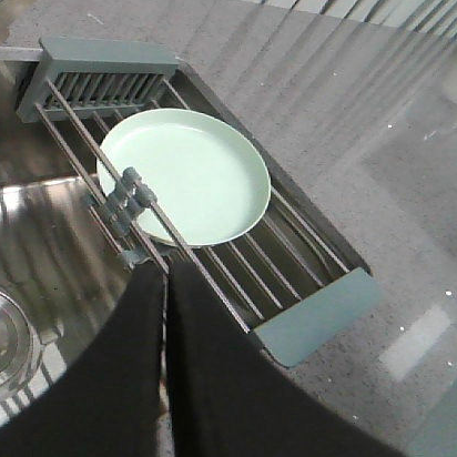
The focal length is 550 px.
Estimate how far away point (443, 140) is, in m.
0.97
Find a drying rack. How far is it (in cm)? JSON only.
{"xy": [314, 317], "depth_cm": 45.3}
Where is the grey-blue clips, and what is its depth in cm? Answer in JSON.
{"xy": [128, 199], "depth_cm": 49.7}
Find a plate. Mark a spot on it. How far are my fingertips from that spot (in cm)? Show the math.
Where the fingertips would meet: at (160, 307), depth ≈ 12.0 cm
Plate: at (192, 174), depth ≈ 59.6 cm
Forward = object depth - fingertip depth = 59.6 - 12.0 = 47.6 cm
Right of the fingertips ≈ 3.6 cm
Down from the fingertips ≈ -2.5 cm
Total distance = √(forward² + right² + down²) = √(47.6² + 3.6² + (-2.5)²) = 47.8 cm
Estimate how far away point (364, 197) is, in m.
0.67
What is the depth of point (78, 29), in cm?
61.3
